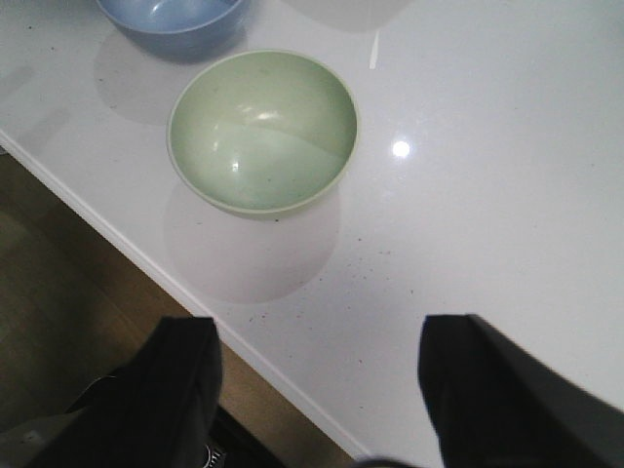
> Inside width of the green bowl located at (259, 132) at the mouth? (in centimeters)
Around 12.3 centimetres.
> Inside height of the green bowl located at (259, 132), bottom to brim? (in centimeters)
Around 5.3 centimetres.
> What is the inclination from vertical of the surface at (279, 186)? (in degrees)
Around 87 degrees.
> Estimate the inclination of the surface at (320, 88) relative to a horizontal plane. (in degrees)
Around 70 degrees.
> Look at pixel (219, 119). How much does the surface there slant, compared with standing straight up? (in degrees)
Around 28 degrees.
